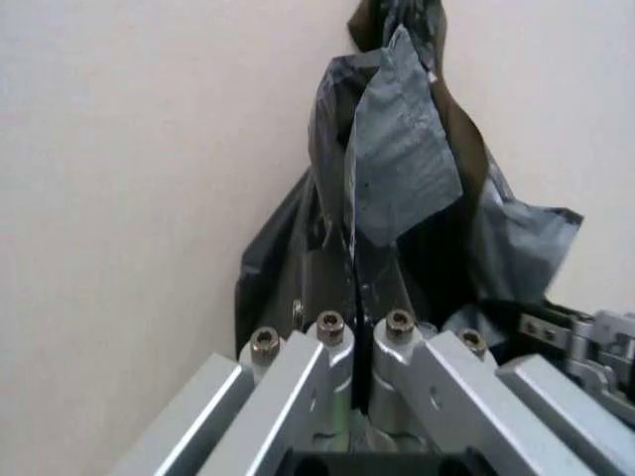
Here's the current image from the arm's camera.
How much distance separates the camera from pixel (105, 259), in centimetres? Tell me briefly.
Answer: About 22.7 cm.
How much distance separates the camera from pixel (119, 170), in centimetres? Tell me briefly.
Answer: About 22.1 cm.
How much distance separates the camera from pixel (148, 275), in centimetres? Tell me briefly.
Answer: About 24.0 cm.
